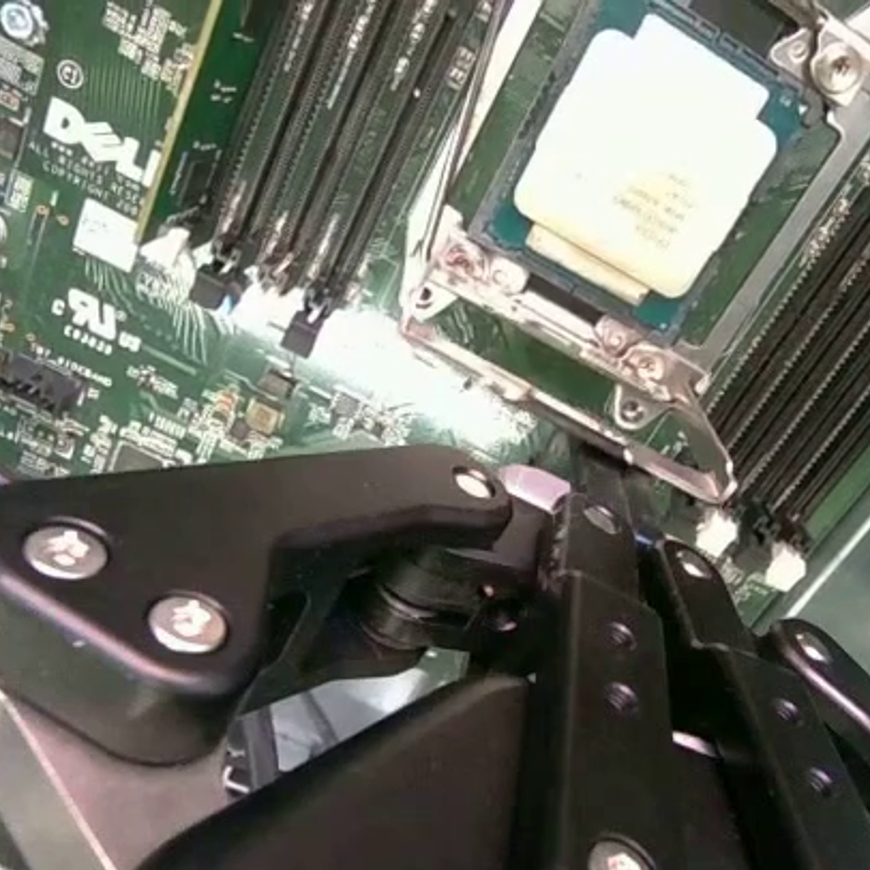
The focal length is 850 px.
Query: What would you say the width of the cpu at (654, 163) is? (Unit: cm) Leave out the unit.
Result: 4.3
